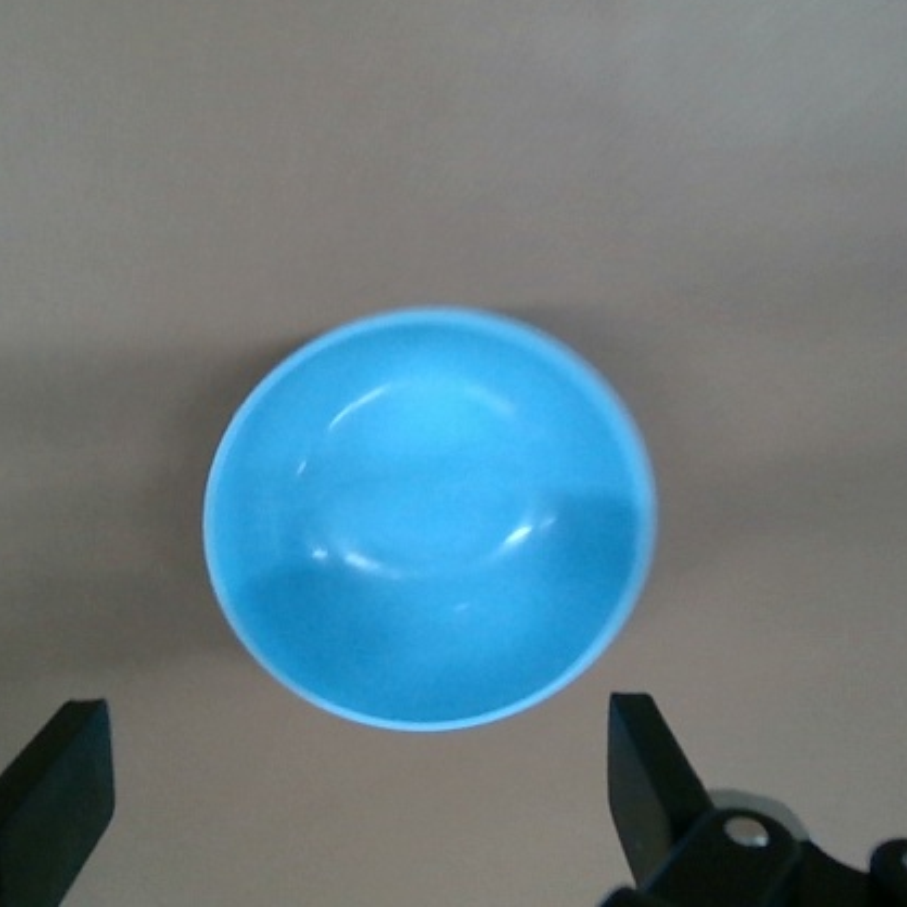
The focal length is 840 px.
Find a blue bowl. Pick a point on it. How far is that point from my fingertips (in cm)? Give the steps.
Where the fingertips would meet: at (364, 713), depth ~ 16.4 cm
Blue bowl: at (432, 504), depth ~ 28.8 cm
Ahead = object depth - fingertip depth = 28.8 - 16.4 = 12.4 cm
Right of the fingertips ~ 1.6 cm
Down from the fingertips ~ -2.5 cm
Straight-line distance = sqrt(ahead**2 + right**2 + down**2) = sqrt(12.4**2 + 1.6**2 + (-2.5)**2) = 12.8 cm
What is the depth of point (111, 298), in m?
0.285
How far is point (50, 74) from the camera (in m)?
0.268
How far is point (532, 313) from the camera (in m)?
0.293
